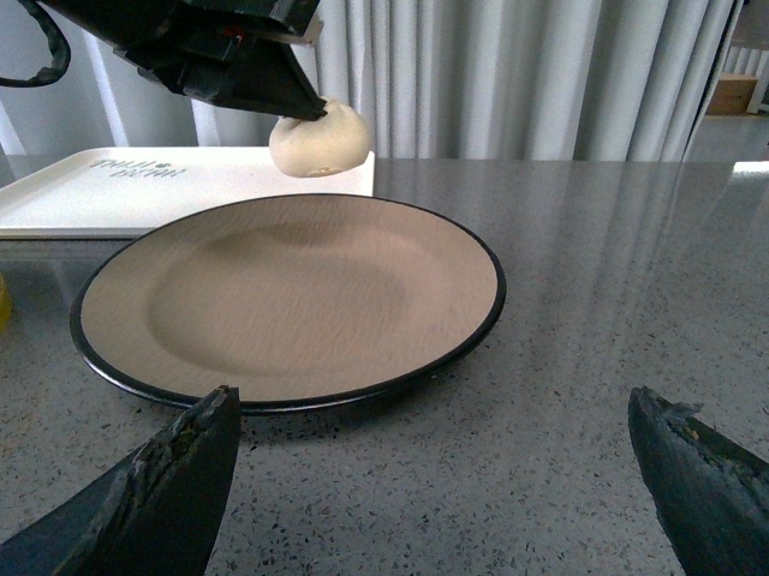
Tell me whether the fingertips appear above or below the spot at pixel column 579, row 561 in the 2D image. above
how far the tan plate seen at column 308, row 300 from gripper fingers 20.5 cm
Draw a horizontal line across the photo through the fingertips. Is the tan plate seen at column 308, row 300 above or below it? above
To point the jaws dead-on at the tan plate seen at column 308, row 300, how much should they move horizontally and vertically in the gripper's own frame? left: 5.6 cm, down: 8.2 cm
